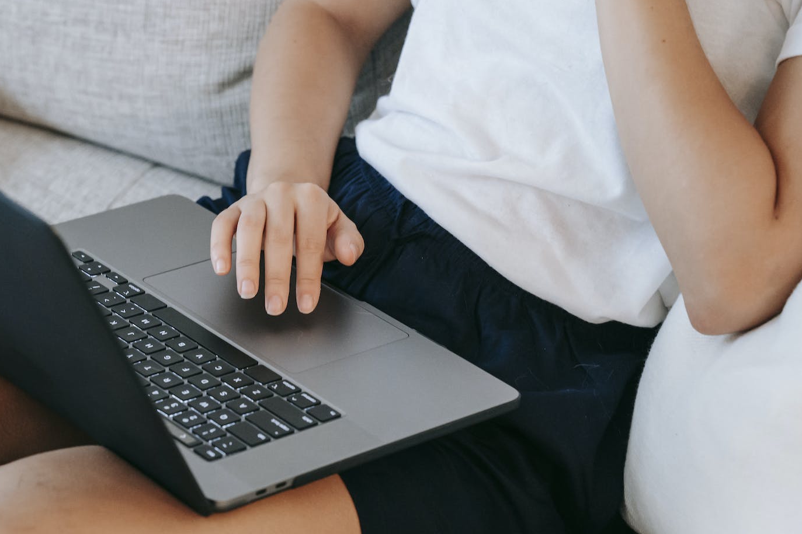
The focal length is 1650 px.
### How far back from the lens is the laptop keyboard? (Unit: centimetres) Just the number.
104.7

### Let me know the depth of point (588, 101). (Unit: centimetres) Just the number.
111.7

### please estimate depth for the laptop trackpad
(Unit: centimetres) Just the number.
109.1

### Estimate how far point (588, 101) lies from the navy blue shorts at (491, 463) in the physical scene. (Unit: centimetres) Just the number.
25.6

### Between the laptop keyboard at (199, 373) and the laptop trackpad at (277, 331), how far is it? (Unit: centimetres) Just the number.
7.1

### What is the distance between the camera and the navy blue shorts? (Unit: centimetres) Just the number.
107.6

